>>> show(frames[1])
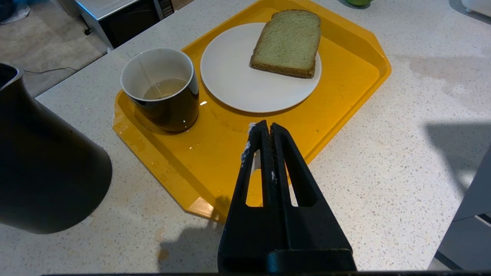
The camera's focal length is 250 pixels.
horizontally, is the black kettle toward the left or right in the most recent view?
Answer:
Left
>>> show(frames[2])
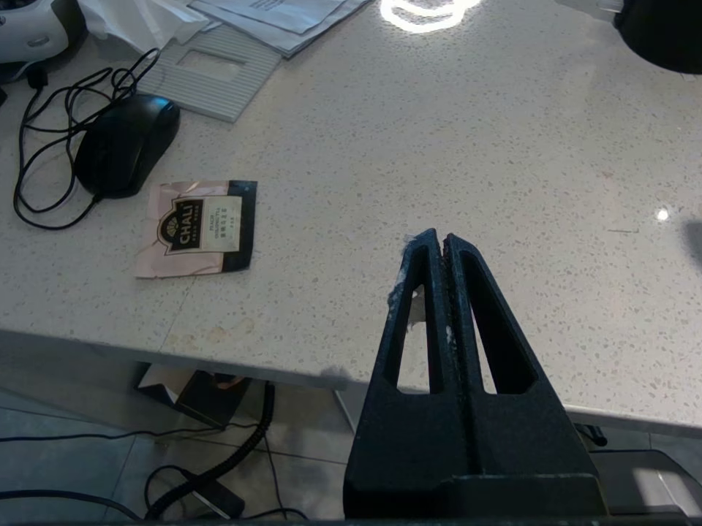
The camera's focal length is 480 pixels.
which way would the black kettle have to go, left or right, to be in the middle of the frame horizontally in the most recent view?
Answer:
Left
